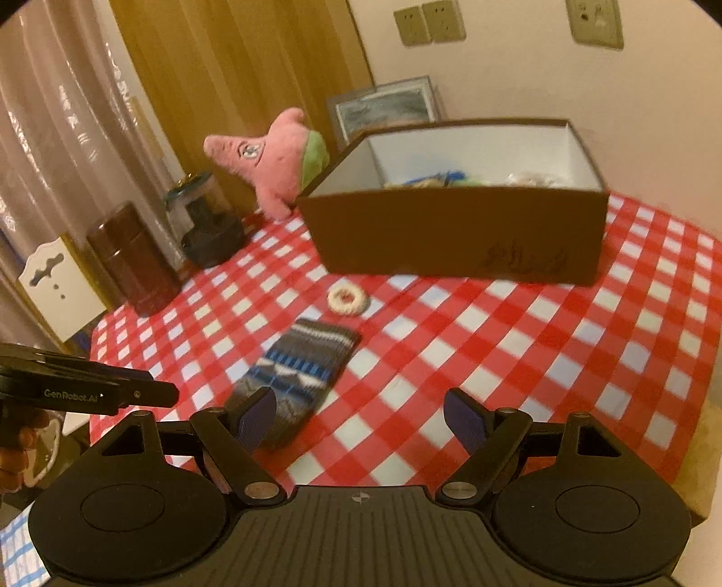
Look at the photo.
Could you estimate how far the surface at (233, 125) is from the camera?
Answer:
57.6 cm
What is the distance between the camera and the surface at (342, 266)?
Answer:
43.3 cm
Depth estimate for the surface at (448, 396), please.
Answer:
12.6 cm
